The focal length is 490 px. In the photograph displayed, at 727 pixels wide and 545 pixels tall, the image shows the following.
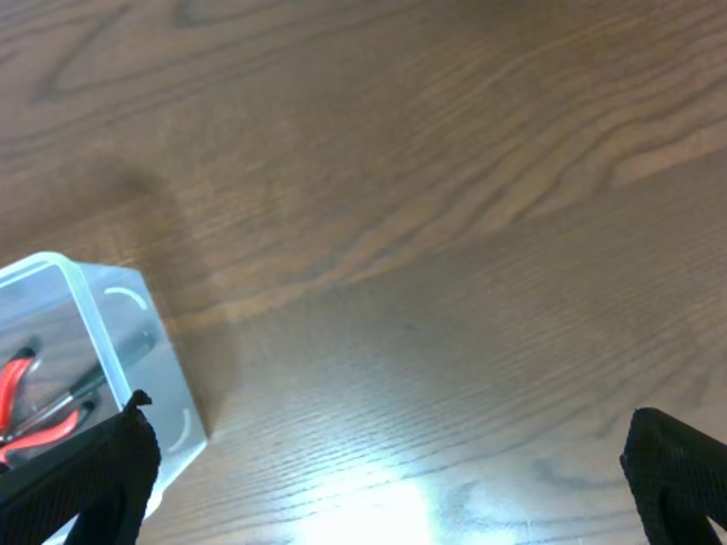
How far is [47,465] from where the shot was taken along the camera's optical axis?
0.073 meters

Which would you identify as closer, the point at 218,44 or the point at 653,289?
the point at 653,289

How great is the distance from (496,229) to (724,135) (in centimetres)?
18.5

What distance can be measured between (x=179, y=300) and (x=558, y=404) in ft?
1.041

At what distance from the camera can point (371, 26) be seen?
15.43 inches

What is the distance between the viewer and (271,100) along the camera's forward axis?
40.4cm

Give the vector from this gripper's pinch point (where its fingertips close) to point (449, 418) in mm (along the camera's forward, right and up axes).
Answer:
(292, 64, -81)

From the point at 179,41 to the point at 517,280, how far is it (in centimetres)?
34.1

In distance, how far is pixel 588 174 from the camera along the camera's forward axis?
14.54 inches

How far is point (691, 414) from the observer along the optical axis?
360 mm

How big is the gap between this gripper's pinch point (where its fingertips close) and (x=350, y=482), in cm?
33.3

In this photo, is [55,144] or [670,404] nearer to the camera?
[670,404]

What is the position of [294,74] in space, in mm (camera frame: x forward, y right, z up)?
(401, -55, 161)

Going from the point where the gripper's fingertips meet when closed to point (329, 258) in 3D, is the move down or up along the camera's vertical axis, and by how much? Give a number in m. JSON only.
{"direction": "up", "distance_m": 0.046}

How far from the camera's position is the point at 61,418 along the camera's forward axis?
16.69 inches

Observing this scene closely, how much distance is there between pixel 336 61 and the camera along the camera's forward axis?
0.396 metres

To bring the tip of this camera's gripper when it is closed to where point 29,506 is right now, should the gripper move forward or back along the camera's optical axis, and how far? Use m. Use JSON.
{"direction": "back", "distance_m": 0.027}

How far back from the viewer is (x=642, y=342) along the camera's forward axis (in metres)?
0.365

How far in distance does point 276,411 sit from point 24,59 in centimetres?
37.3

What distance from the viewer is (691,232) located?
14.13 inches

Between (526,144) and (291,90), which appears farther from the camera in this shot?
(291,90)

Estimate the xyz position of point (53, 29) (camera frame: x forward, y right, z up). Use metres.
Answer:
(0.431, -0.266, 0.209)

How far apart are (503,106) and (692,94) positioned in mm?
142

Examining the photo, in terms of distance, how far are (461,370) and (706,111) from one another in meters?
0.272

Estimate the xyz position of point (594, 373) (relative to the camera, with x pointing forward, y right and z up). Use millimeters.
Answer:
(370, 179, -78)
